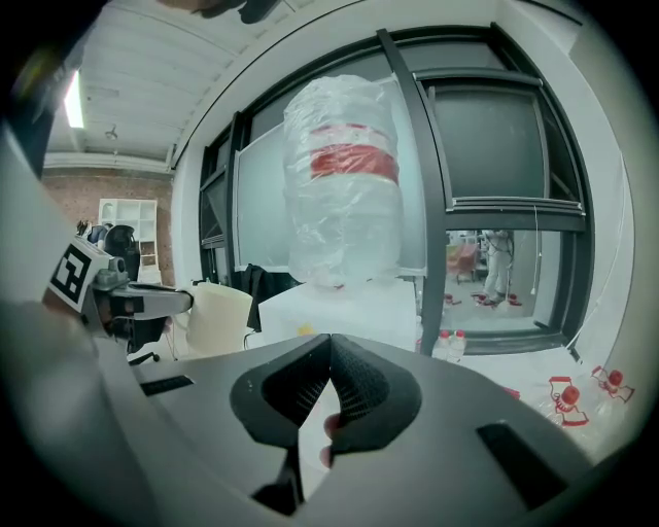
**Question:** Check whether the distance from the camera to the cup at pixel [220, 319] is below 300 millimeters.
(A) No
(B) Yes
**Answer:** B

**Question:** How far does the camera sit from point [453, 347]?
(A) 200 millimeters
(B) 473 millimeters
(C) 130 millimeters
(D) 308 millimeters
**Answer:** B

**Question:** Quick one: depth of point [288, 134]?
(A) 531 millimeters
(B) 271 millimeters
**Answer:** B

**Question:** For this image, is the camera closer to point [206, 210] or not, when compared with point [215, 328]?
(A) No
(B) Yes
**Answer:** A

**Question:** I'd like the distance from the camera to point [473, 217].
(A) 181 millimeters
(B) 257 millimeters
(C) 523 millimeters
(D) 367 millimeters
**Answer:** C

